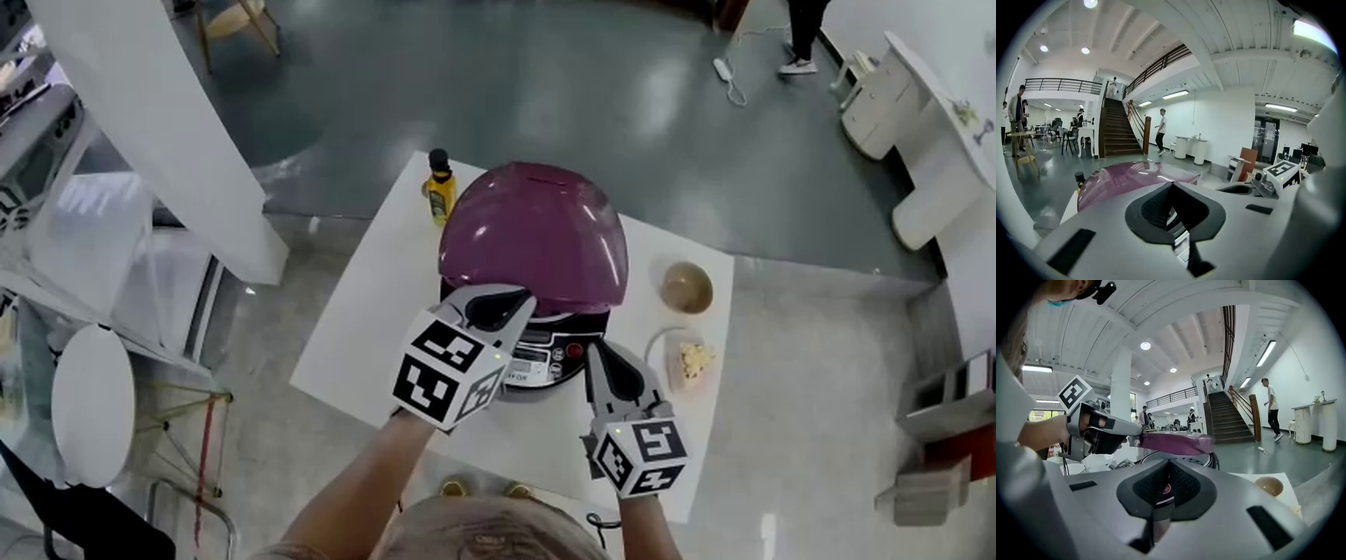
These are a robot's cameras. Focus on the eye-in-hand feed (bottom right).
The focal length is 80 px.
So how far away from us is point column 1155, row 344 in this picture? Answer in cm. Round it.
427 centimetres
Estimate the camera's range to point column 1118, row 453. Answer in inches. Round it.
40 inches
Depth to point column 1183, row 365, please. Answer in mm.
6819 millimetres
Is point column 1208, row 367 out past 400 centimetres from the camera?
yep
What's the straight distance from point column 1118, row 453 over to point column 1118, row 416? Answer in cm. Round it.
53 centimetres
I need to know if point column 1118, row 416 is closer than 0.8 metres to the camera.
nope
